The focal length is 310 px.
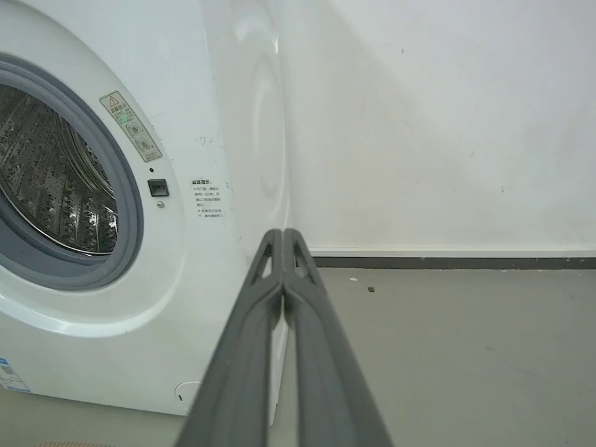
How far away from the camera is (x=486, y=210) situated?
2.856 ft

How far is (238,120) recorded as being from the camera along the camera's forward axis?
364mm

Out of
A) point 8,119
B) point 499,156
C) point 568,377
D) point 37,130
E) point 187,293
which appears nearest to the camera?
point 187,293

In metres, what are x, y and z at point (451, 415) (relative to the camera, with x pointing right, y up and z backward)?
(0.289, -0.361, -0.587)

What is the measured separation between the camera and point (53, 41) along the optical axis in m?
0.29

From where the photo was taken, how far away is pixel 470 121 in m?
0.77

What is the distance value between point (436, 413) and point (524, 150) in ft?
2.15

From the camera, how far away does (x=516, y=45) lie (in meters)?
0.68

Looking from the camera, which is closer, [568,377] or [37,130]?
[37,130]

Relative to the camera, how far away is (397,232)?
0.93 m

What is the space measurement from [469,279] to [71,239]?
101.7cm

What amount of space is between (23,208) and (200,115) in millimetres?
479

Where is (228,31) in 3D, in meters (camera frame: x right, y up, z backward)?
(-0.076, 0.212, -0.329)

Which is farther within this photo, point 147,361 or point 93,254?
point 93,254

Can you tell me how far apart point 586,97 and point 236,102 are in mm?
841

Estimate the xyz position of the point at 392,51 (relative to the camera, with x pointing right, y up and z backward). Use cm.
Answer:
(21.7, 39.7, -71.2)

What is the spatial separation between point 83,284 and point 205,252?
24.0 cm

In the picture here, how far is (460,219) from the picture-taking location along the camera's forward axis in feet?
2.92

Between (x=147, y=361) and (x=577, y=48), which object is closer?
(x=147, y=361)

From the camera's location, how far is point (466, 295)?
865 mm

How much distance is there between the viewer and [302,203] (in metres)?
0.91

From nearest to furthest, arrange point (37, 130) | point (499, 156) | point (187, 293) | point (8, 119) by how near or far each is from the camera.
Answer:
point (187, 293)
point (8, 119)
point (37, 130)
point (499, 156)

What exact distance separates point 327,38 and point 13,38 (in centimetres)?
60.3
